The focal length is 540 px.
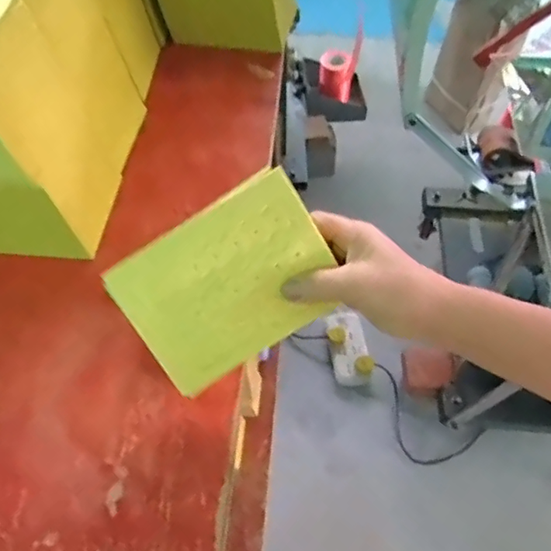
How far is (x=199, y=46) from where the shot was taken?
0.750 meters

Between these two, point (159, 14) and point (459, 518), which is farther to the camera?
point (459, 518)

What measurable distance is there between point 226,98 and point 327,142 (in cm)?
98.2

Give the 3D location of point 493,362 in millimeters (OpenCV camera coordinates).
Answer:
(159, 64, 392)

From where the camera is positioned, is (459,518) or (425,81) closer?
(459,518)

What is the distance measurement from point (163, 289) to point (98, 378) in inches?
5.17

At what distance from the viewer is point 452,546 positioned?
3.965ft

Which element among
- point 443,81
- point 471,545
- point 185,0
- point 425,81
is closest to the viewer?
point 185,0

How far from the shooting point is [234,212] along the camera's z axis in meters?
0.396

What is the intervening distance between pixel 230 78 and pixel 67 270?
0.348m

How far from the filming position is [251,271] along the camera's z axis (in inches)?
16.09

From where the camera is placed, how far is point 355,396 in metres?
1.357

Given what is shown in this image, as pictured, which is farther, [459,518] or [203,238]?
[459,518]

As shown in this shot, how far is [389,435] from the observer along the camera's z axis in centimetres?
131.8

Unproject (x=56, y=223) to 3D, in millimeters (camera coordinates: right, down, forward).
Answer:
(-208, -49, 509)

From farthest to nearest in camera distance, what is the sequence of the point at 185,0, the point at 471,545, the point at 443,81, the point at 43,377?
the point at 443,81
the point at 471,545
the point at 185,0
the point at 43,377

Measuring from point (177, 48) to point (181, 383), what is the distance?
510 millimetres

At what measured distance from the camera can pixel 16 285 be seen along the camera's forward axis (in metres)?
0.542

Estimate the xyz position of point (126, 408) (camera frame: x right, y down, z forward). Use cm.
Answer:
(-12.9, 11.6, 46.6)

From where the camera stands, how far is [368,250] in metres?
0.399

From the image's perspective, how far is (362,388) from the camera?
4.458ft

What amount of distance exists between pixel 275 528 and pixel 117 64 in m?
1.043

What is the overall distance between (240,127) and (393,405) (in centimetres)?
90.0
